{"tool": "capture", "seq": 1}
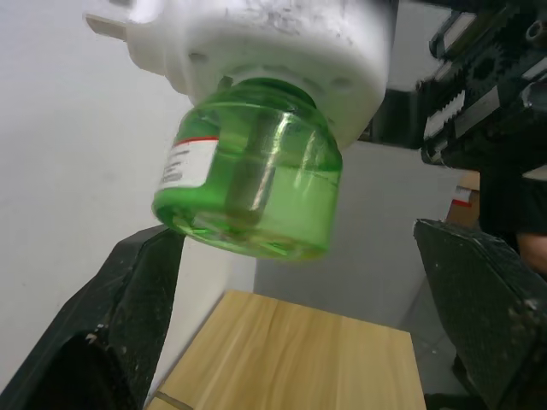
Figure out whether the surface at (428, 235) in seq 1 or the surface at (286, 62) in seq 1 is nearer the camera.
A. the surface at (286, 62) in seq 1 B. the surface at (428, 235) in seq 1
A. the surface at (286, 62) in seq 1
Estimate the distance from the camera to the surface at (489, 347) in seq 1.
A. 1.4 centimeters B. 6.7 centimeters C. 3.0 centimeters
B. 6.7 centimeters
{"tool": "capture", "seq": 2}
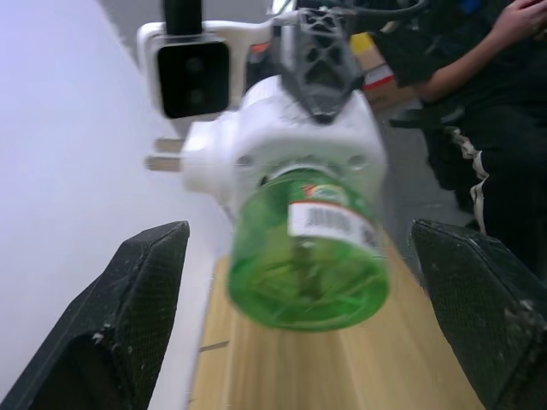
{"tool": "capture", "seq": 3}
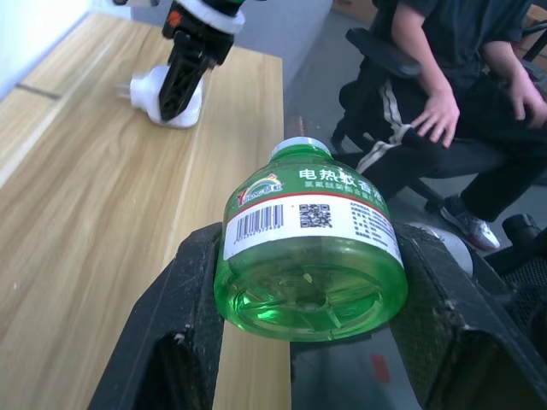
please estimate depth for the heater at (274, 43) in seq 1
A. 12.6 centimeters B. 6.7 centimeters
B. 6.7 centimeters
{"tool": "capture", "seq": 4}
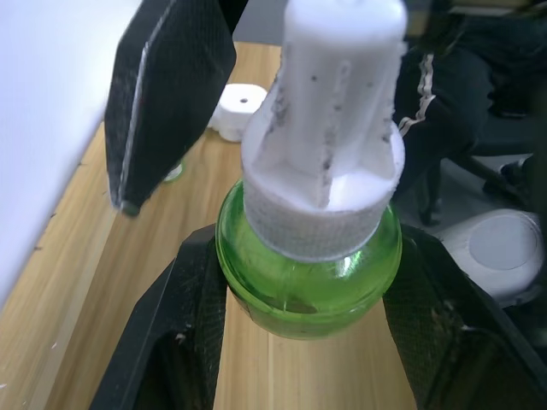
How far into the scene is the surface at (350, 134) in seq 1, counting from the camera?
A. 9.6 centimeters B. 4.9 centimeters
A. 9.6 centimeters
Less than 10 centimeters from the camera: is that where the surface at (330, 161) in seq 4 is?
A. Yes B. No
A. Yes
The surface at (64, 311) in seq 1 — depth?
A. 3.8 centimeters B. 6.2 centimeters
B. 6.2 centimeters
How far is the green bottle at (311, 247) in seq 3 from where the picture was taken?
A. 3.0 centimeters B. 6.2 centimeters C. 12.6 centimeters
B. 6.2 centimeters
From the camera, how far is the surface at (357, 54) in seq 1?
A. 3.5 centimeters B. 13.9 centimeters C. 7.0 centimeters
C. 7.0 centimeters
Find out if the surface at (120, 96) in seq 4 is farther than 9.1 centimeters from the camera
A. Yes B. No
B. No
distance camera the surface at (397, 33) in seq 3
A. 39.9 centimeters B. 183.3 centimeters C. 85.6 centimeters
C. 85.6 centimeters
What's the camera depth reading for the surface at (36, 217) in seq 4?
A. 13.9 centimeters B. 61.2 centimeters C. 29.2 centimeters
C. 29.2 centimeters
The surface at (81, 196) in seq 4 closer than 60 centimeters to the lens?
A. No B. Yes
B. Yes
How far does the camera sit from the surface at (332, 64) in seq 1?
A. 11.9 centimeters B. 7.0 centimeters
B. 7.0 centimeters
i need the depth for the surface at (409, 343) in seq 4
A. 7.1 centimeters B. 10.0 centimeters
A. 7.1 centimeters
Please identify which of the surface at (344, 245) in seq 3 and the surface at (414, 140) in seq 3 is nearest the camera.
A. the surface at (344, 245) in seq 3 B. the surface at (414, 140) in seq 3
A. the surface at (344, 245) in seq 3
